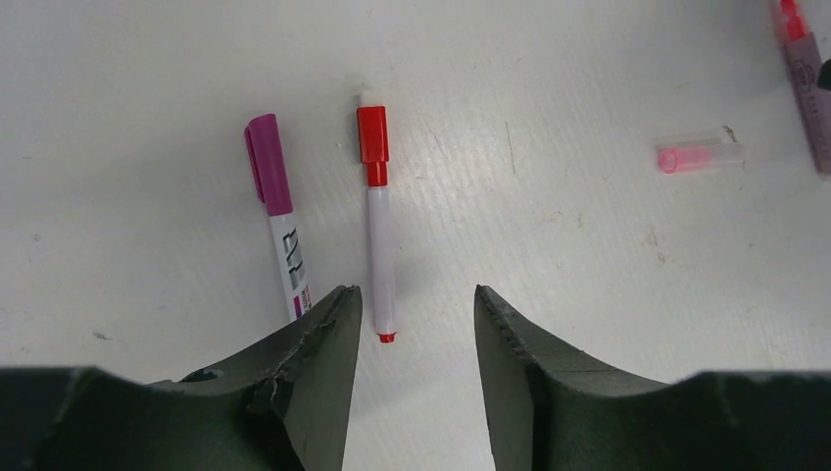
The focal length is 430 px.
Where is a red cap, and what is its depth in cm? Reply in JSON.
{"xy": [370, 113], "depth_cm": 17.7}
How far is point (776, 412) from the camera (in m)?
0.032
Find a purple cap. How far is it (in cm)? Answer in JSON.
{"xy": [261, 131], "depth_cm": 17.4}
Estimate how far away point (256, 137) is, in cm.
17.4
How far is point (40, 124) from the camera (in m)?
0.168
